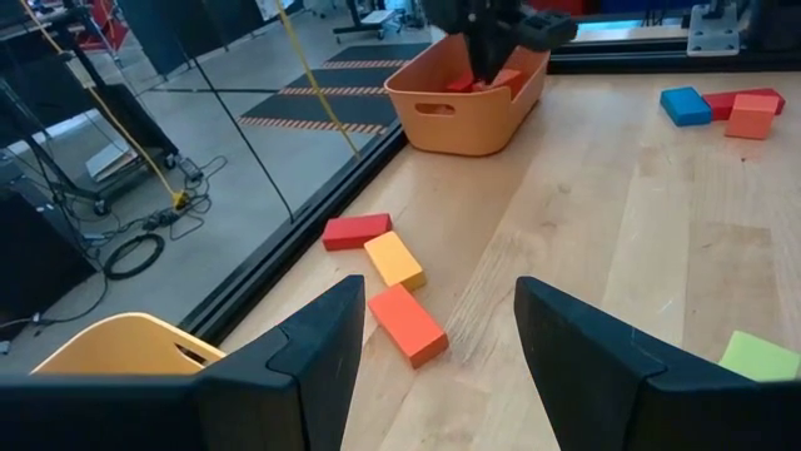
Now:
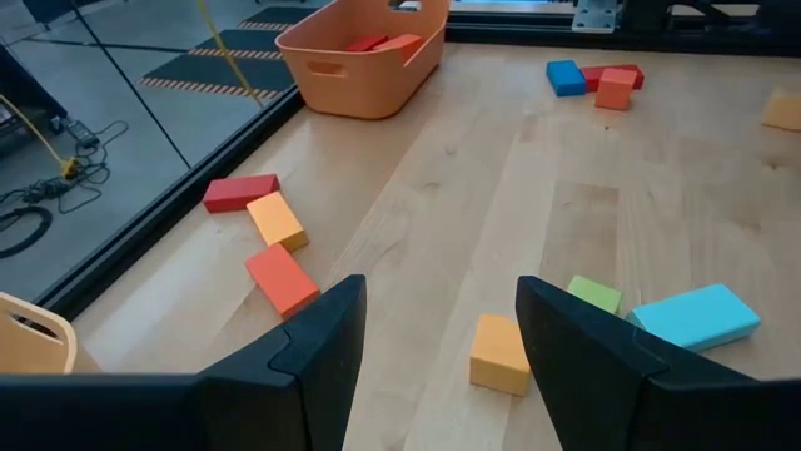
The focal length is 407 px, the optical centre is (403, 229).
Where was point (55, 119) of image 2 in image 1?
[170, 157]
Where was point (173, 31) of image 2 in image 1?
[266, 75]
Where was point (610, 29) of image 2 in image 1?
[734, 51]
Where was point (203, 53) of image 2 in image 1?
[292, 92]
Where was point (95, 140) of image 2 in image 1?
[200, 174]
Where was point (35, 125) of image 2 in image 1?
[155, 163]
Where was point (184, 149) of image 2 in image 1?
[279, 181]
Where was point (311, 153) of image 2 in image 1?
[418, 191]
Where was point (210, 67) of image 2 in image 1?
[302, 104]
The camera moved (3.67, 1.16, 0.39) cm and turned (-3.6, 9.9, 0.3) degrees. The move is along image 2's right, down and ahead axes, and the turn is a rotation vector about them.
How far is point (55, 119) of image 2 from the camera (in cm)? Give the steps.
Match in image 1: (170, 157)
Lens distortion: small
With the camera's turn undone = (170, 157) rotated by (3.6, -9.9, -0.3) degrees = (60, 121)
Parallax in x = 60 - 55 = 5 px, too small to triangulate
Depth ~ 234.0 cm
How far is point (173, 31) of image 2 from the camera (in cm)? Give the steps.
Match in image 1: (266, 75)
Lens distortion: small
With the camera's turn undone = (266, 75) rotated by (3.6, -9.9, -0.3) degrees = (176, 32)
Parallax in x = 176 - 173 = 3 px, too small to triangulate
Depth ~ 345.3 cm
